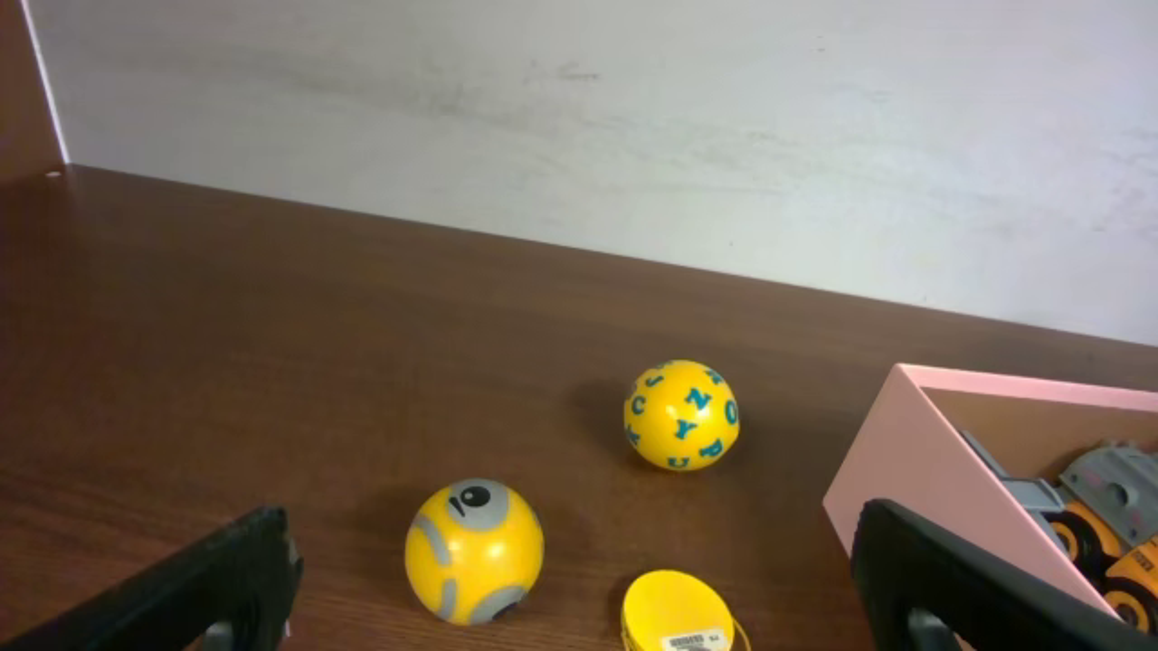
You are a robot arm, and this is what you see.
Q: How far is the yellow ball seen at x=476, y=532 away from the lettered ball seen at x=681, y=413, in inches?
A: 5.3 in
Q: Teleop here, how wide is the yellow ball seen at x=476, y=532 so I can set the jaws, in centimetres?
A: 5.6 cm
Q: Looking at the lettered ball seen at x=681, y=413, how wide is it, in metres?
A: 0.063 m
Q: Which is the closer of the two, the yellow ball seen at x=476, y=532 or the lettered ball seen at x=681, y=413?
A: The yellow ball
